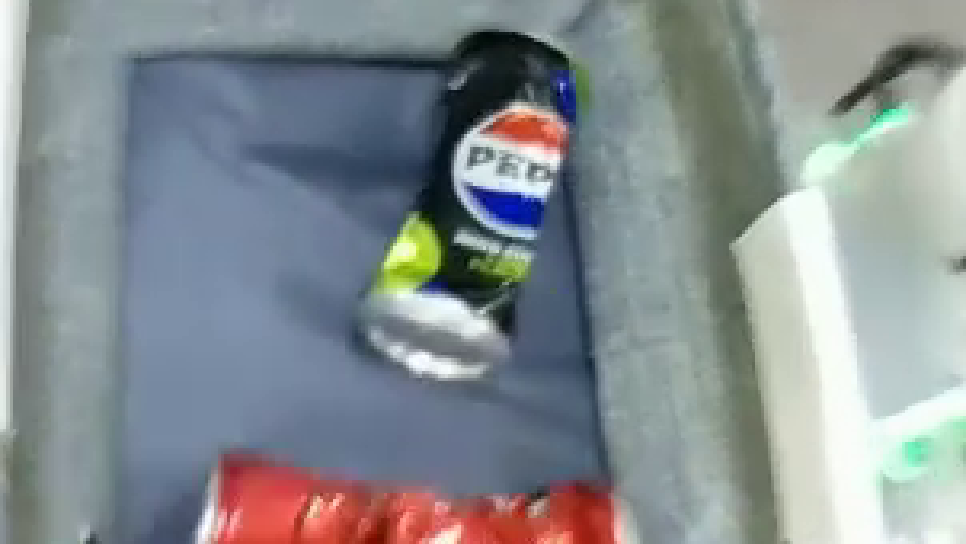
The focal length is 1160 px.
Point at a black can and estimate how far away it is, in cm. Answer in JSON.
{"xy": [443, 302], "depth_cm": 34.3}
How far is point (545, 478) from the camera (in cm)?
37.6
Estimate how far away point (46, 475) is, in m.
0.33
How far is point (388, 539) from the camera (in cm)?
32.2
